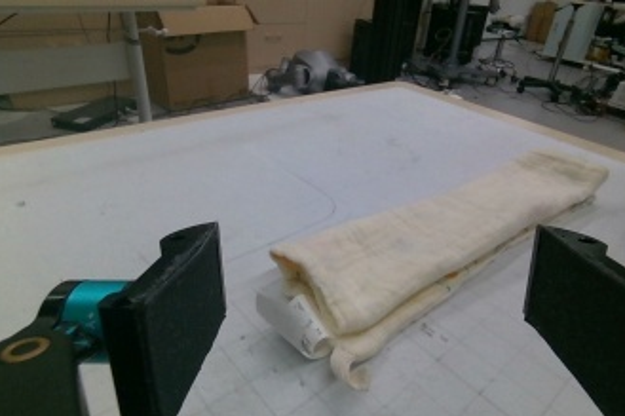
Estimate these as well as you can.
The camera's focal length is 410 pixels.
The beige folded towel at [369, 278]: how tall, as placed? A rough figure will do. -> 3 cm
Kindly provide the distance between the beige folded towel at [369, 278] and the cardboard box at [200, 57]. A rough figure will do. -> 241 cm
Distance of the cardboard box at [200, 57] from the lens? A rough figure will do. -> 229 cm
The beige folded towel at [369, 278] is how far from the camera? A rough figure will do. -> 23 cm
